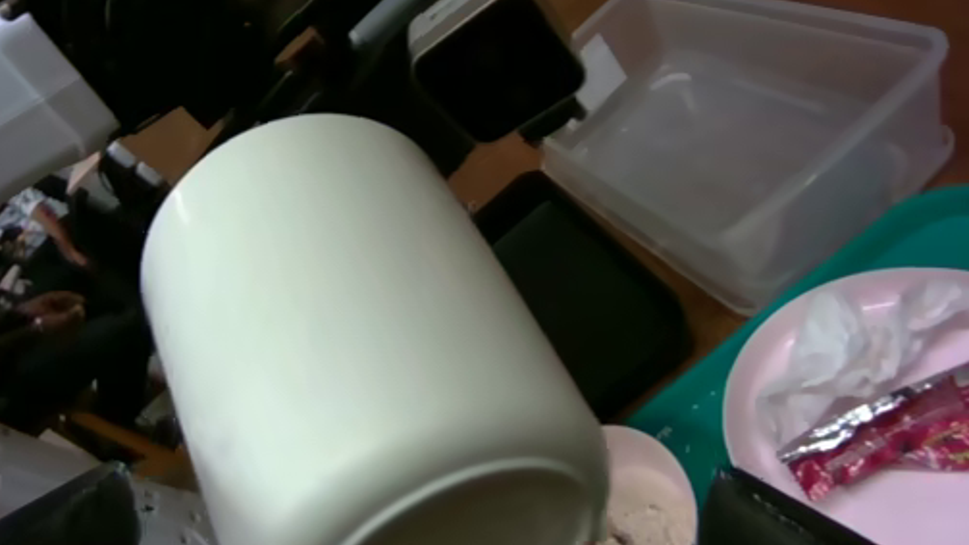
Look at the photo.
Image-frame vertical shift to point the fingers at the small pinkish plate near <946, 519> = Down.
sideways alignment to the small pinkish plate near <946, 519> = Right 26.6 centimeters.
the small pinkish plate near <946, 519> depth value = 31.1 centimeters.
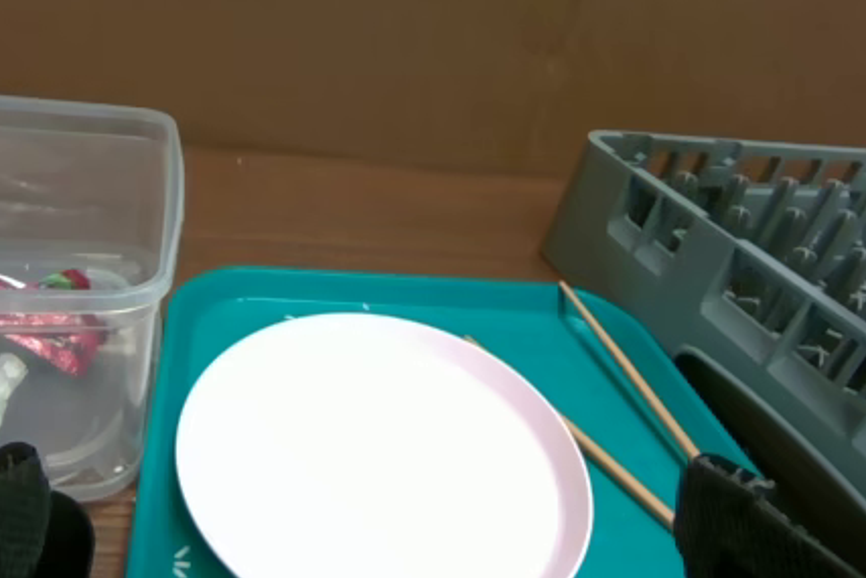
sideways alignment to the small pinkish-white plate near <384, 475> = Right 0.9 centimeters.
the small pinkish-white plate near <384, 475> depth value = 30.2 centimeters.
